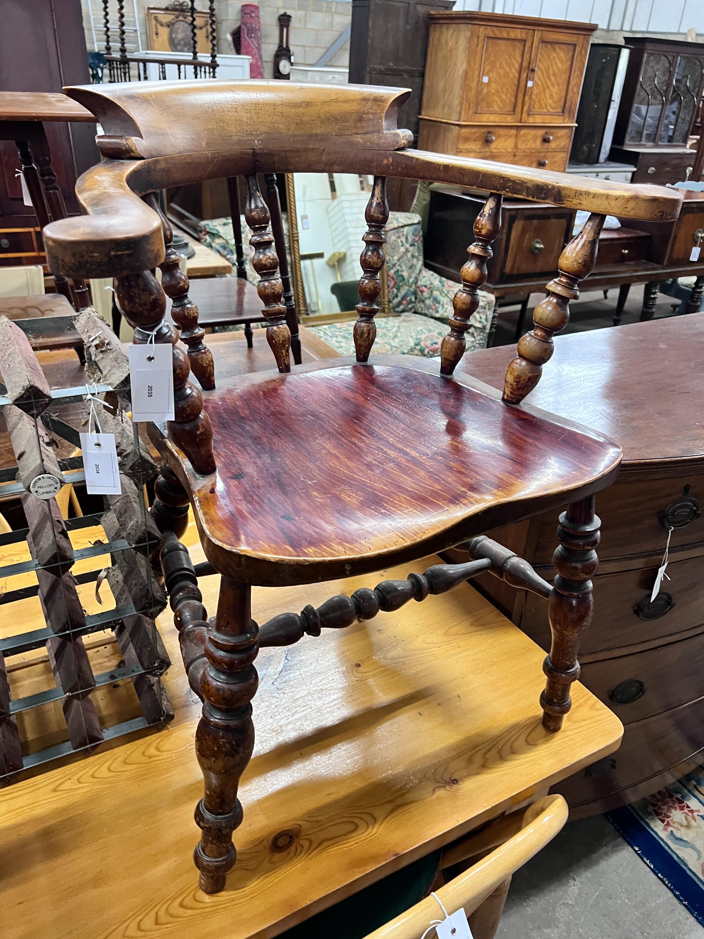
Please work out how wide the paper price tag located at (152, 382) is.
4.4 centimeters
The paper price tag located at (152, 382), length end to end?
8.0 centimeters
